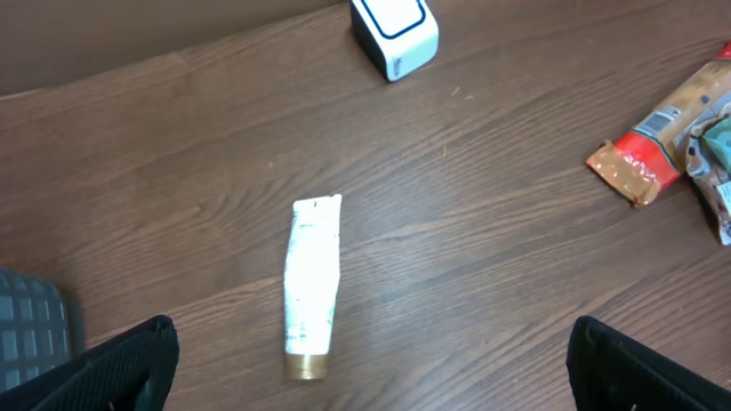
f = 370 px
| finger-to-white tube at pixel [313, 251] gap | 36 cm. |
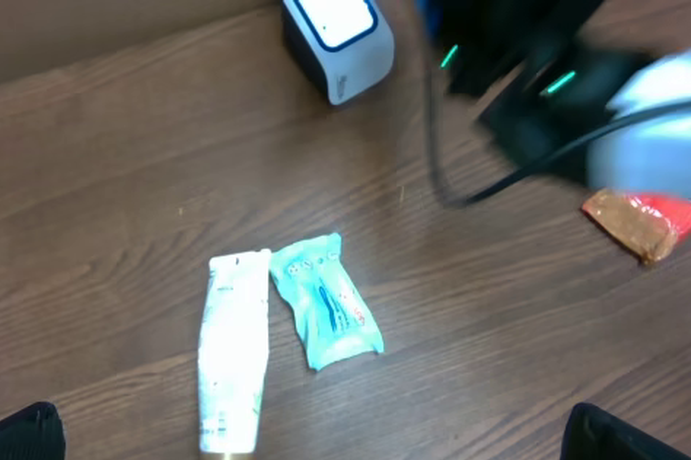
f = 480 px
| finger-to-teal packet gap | 36 cm. |
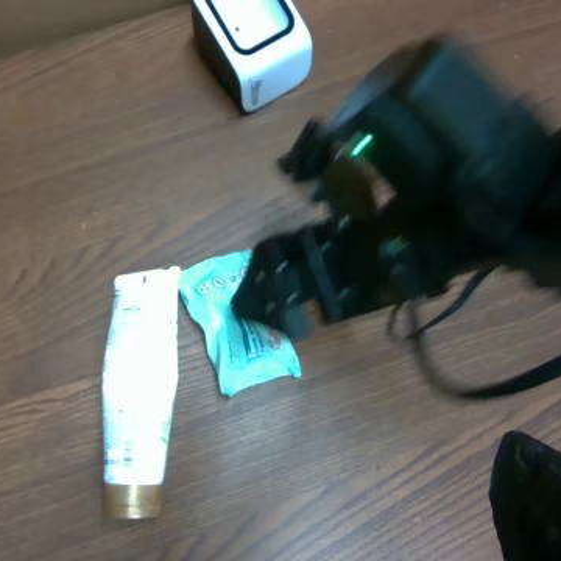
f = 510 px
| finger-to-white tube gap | 36 cm. |
